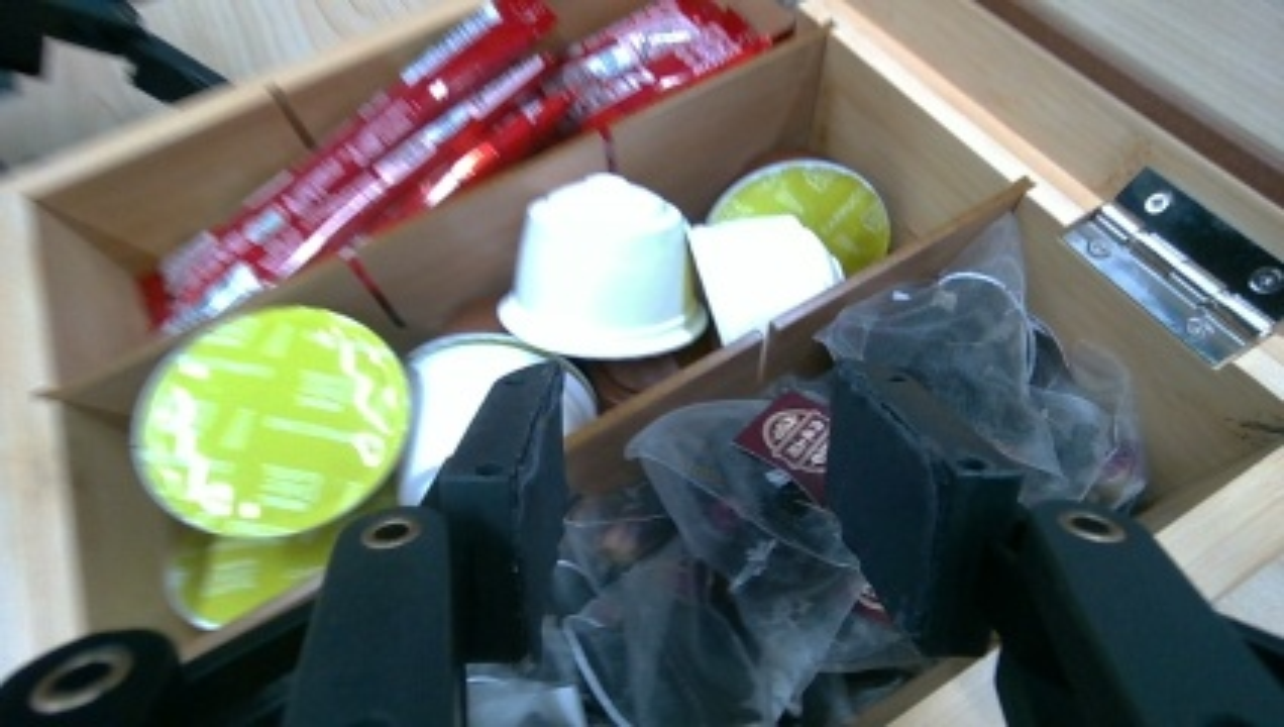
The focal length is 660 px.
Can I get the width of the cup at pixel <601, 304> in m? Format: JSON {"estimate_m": 0.04}
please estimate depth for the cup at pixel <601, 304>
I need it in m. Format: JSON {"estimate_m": 0.15}
